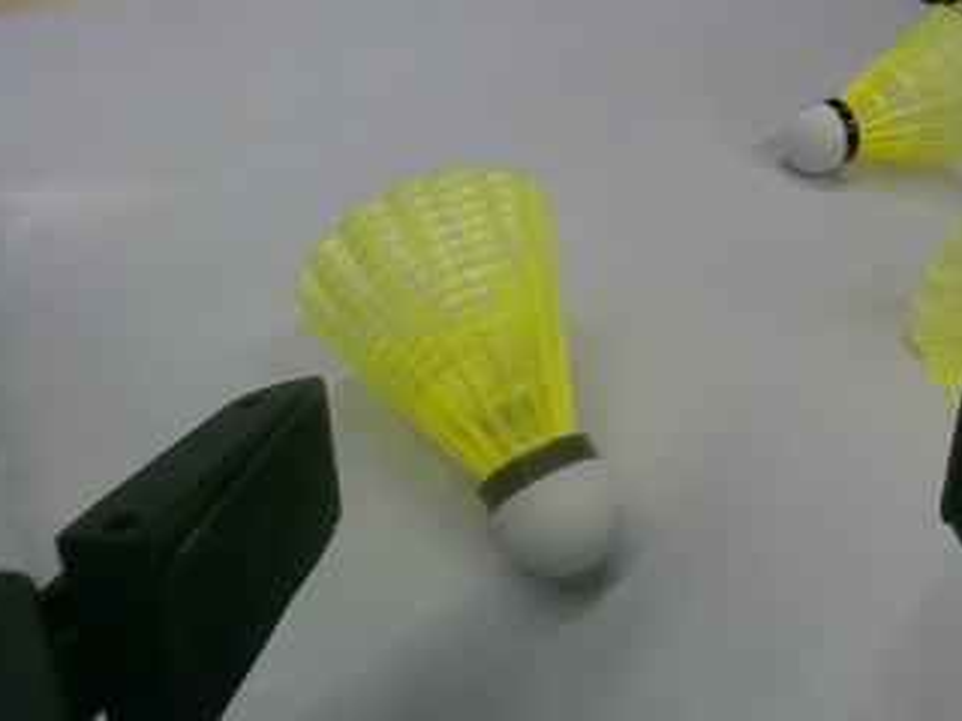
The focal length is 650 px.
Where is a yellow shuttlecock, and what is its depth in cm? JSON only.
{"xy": [927, 109], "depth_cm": 25.4}
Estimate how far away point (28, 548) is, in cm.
13.3
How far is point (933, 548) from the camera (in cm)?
15.9
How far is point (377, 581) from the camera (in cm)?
13.7
